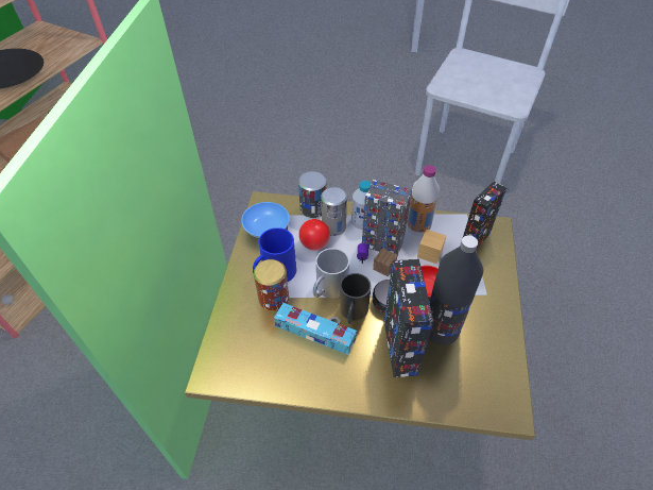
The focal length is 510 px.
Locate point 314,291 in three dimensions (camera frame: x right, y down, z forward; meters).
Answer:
(-0.027, 0.109, 1.181)

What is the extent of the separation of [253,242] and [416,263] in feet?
1.663

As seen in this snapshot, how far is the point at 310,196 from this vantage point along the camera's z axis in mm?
1351

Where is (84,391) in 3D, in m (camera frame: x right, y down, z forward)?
(-0.847, 0.515, 1.794)

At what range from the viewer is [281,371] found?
1115 millimetres

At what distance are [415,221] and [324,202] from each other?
0.248 m

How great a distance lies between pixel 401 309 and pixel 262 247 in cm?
43.2

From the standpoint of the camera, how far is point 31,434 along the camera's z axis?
1697mm

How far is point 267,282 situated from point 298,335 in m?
0.148

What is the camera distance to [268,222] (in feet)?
4.601

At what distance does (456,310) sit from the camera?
104.6 centimetres

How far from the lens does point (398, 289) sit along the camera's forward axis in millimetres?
983

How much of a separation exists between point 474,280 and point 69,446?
144.8 centimetres

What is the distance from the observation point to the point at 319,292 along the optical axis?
121.7 cm

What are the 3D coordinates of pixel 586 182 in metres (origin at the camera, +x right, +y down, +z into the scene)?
(1.289, -0.310, 2.492)

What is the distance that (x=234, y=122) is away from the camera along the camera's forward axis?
9.205 feet

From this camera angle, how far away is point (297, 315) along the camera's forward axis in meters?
1.166

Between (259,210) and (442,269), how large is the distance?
0.603 m
